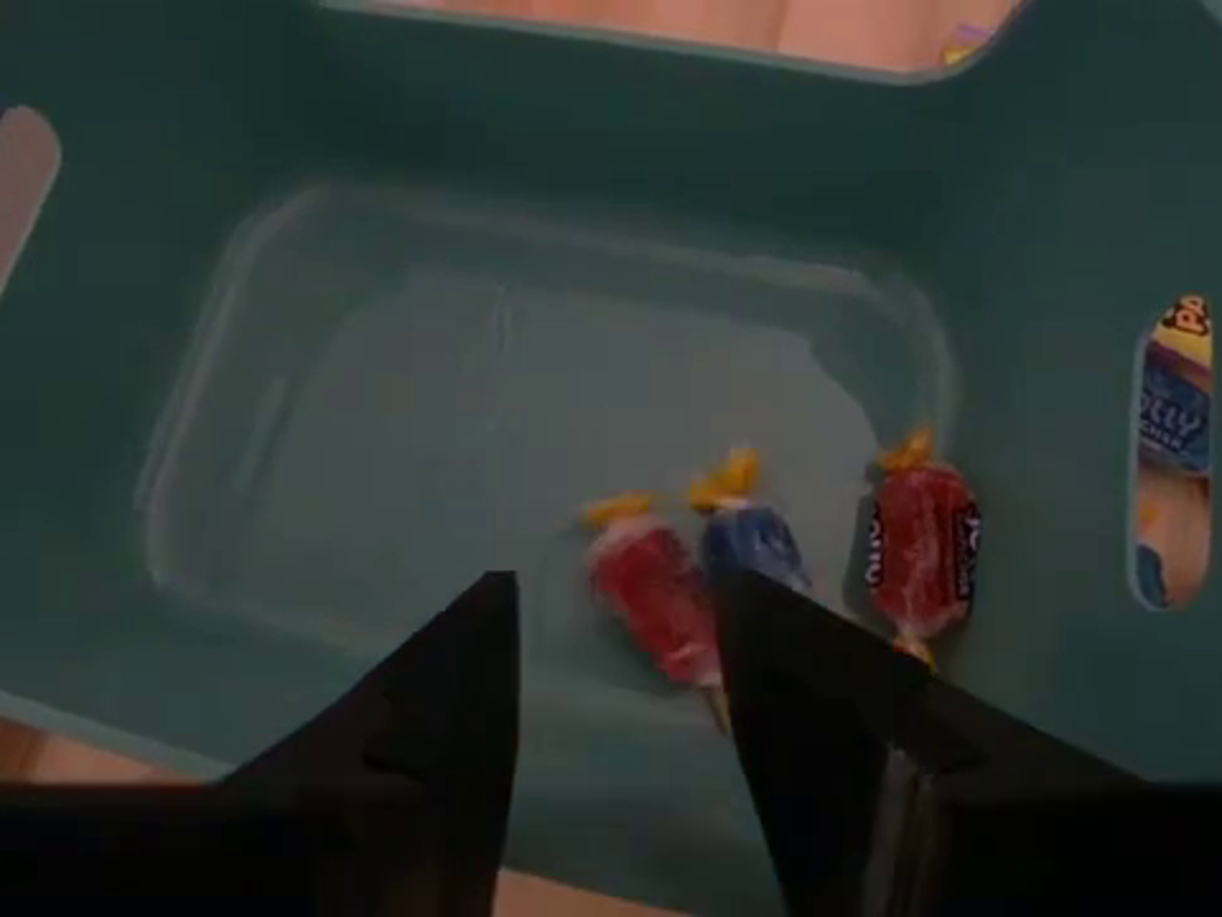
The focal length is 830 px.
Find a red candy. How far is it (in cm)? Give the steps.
Pixel: (925, 513)
Opposite edges: (912, 638), (932, 466)
Span in the image = sqrt((932 - 912)^2 + (638 - 466)^2) = 173 px
True span ≈ 3.5 cm
Distance from the camera = focal length * true span / span in the image = 830 * 3.5 / 173 = 16.8 cm
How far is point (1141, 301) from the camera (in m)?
0.129
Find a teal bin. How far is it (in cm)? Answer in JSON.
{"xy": [456, 266], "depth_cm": 20.0}
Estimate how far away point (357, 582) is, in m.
0.180
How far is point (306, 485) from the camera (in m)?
0.187
